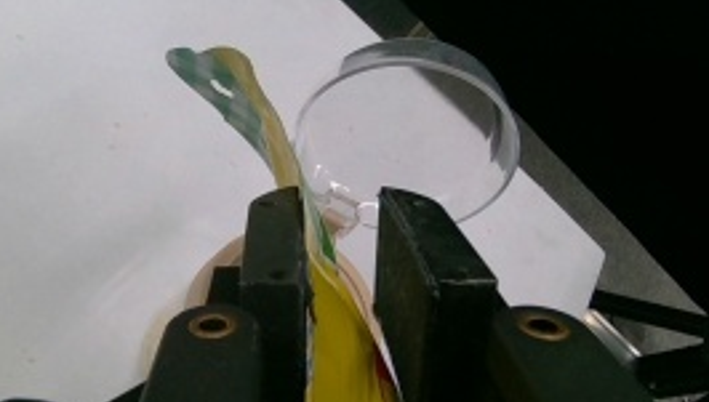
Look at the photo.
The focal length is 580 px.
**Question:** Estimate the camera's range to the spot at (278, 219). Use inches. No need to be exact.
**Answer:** 4

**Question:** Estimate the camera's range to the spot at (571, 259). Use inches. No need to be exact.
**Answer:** 19

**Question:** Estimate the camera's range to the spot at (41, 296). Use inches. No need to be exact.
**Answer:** 10

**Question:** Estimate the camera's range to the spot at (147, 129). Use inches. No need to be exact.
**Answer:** 13

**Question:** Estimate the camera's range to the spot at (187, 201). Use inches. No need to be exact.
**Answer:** 13

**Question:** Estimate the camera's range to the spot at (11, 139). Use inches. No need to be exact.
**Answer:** 11

